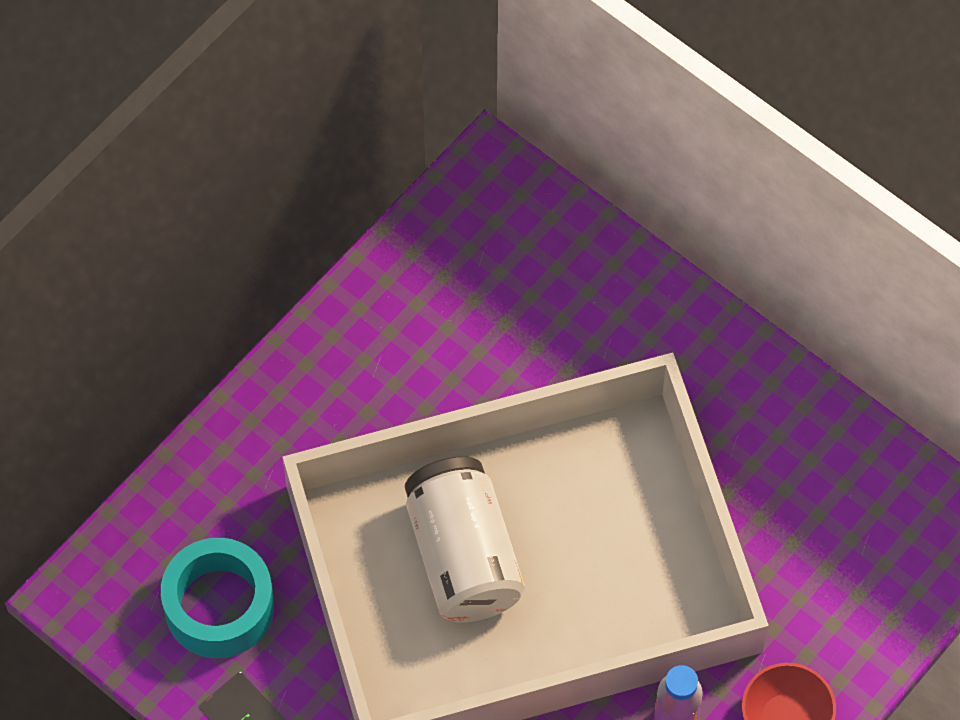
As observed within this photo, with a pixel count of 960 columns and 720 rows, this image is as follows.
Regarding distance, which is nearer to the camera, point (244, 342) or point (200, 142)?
point (200, 142)

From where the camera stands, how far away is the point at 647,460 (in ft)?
11.095

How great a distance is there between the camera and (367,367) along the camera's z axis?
11.247 ft

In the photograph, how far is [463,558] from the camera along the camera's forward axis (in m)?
3.246

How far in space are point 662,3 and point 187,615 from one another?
5.408 ft

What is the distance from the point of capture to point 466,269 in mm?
3475

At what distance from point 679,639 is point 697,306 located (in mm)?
398

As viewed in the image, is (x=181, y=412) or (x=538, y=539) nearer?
(x=538, y=539)

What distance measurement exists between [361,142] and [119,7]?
3.671ft

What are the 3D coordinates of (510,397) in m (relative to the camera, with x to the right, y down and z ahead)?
(0.030, 0.037, 3.332)

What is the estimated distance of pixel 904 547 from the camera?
3.346m

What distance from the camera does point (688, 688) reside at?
3162mm

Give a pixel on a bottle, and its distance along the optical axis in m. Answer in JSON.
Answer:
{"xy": [679, 695], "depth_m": 3.160}

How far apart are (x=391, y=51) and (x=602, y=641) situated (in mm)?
667

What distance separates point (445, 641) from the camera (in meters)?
3.300

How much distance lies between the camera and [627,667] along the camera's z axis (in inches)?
126.81

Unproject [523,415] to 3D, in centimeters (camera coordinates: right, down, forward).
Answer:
(4.3, 5.5, 335.7)
